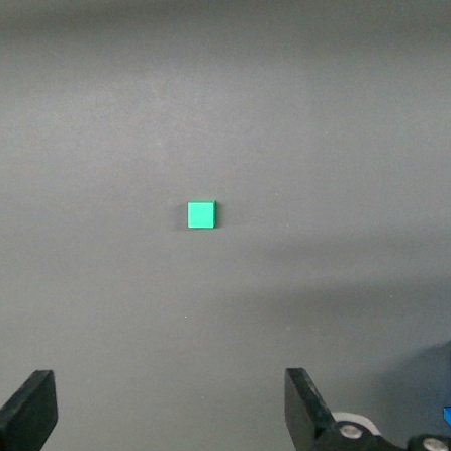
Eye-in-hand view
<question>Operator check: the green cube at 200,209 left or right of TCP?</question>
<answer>right</answer>
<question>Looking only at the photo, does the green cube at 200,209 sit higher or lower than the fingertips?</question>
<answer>higher</answer>
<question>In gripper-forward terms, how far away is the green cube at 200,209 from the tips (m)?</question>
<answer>0.393 meters</answer>
